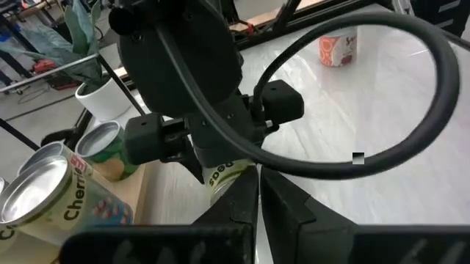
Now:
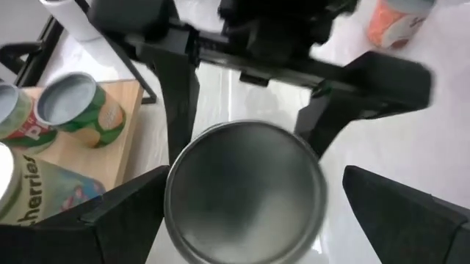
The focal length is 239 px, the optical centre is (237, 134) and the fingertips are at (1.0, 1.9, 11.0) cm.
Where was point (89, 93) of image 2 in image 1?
[115, 133]
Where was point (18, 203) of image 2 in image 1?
[68, 192]
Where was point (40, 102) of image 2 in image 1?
[79, 146]
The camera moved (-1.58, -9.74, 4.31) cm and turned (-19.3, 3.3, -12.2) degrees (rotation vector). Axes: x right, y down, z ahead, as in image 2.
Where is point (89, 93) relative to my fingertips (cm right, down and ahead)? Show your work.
In image 1: (115, 133)
Lens distortion: small
Corrected for the turn = (115, 133) rotated by (19.3, -3.3, 12.2) degrees = (99, 17)
Parallax in y = 17 - 93 = -76 px
Pixels from centre = 17 - 134 = -117 px
Depth = (focal length × move down - pixels from centre × move ahead) / parallax = (239 × (-9.74) - (-117) × 4.31) / (-76) = (-2327.86 - (-504.27)) / (-76) = -1823.59 / (-76) = 24.0 cm
Right of the camera = (x - centre x) × depth / focal length = (89 - 237) × 24.0 / 239 = -14.9 cm
Down from the camera = (y - centre y) × depth / focal length = (93 - 134) × 24.0 / 239 = -4.1 cm
From the fingertips = (right, down, depth) - fingertips = (-14.9, -4.1, 24.0) - (1.0, 1.9, 11.0) = (-15.9, -6.0, 13.0) cm
Between the fingers? no
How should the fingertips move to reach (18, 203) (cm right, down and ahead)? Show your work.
In image 1: (68, 192)
Lens distortion: small
Corrected for the turn = (68, 192) rotated by (19.3, -3.3, 12.2) degrees = (46, 71)
Parallax in y = 71 - 203 = -132 px
Pixels from centre = 71 - 134 = -63 px
Depth = (focal length × move down - pixels from centre × move ahead) / parallax = (239 × (-9.74) - (-63) × 4.31) / (-132) = (-2327.86 - (-271.53)) / (-132) = -2056.33 / (-132) = 15.6 cm
Right of the camera ≈ -14.5 cm
Down from the camera ≈ 4.6 cm
From the fingertips = (right, down, depth) - fingertips = (-14.5, 4.6, 15.6) - (1.0, 1.9, 11.0) = (-15.5, 2.7, 4.6) cm
Between the fingers? no
